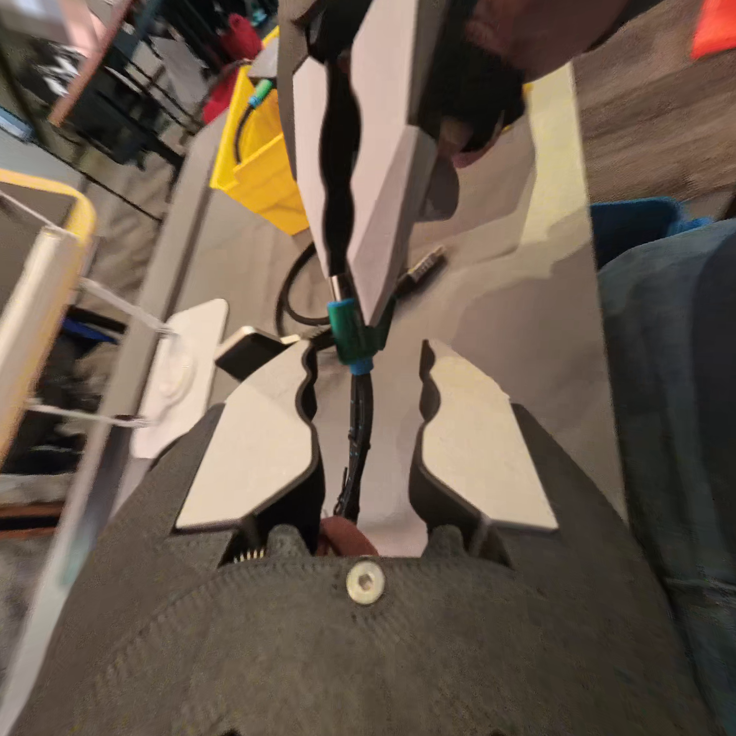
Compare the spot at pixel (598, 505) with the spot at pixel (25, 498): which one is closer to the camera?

the spot at pixel (598, 505)

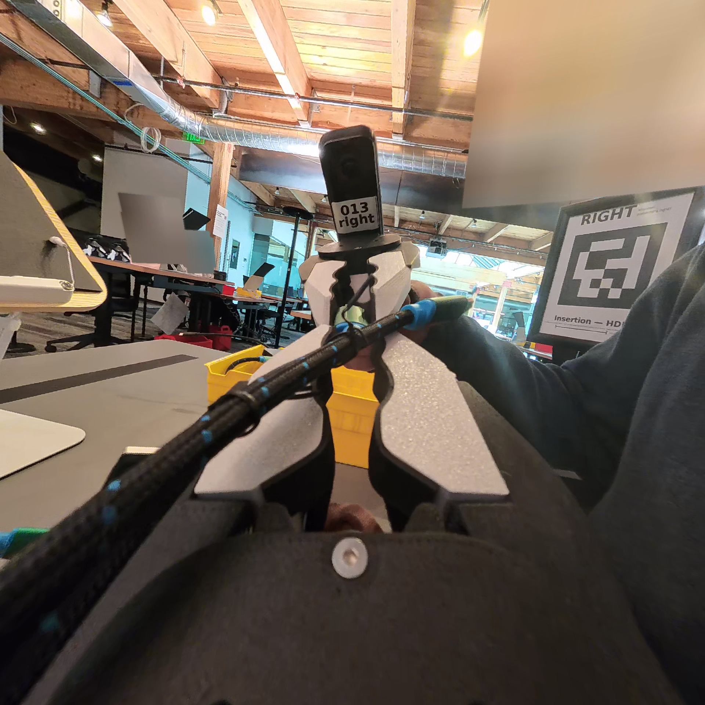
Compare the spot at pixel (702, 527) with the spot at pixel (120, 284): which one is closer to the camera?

the spot at pixel (702, 527)

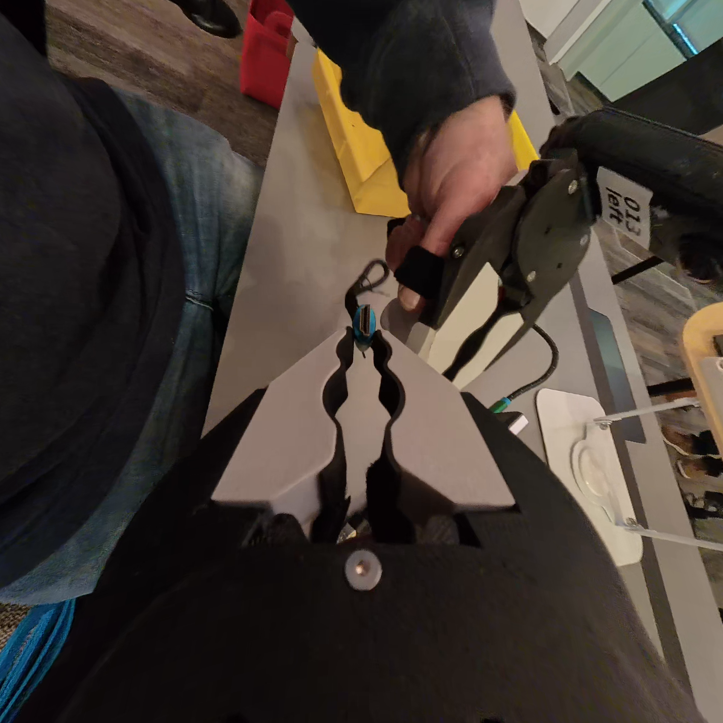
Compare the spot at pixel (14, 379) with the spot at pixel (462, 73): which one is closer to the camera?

the spot at pixel (14, 379)

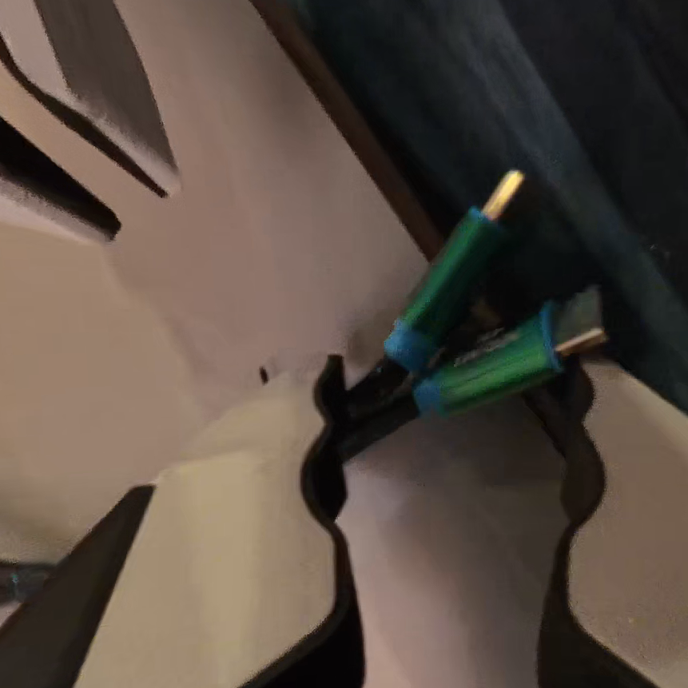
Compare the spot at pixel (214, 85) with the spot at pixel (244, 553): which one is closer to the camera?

the spot at pixel (244, 553)

